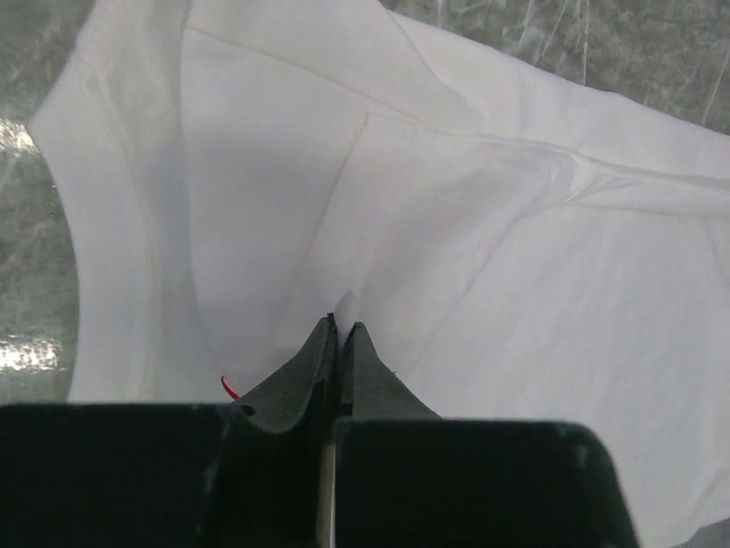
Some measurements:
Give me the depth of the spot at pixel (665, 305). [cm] 36.6
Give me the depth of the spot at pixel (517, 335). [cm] 29.2
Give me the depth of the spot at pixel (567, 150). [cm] 26.7
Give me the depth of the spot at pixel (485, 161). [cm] 24.4
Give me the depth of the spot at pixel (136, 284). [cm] 18.4
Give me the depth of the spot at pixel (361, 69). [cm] 20.3
